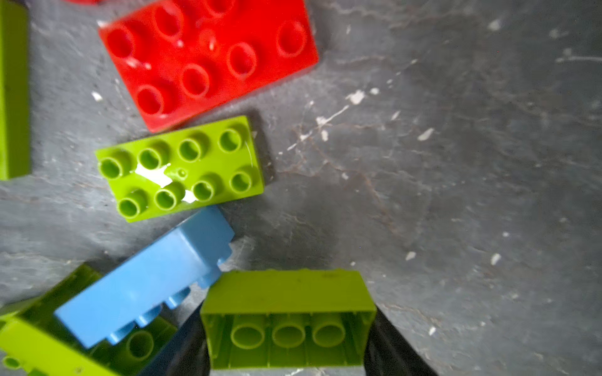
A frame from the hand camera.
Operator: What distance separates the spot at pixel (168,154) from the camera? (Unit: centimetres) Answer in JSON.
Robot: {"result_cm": 9}
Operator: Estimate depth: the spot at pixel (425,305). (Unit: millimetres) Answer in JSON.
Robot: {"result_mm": 129}
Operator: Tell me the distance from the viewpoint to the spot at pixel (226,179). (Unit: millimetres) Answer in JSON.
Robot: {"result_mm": 90}
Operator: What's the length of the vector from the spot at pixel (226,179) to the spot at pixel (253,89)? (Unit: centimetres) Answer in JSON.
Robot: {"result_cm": 4}
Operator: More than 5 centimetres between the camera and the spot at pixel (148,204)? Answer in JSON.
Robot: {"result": true}
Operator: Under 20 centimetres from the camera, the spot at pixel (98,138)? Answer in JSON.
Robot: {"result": true}
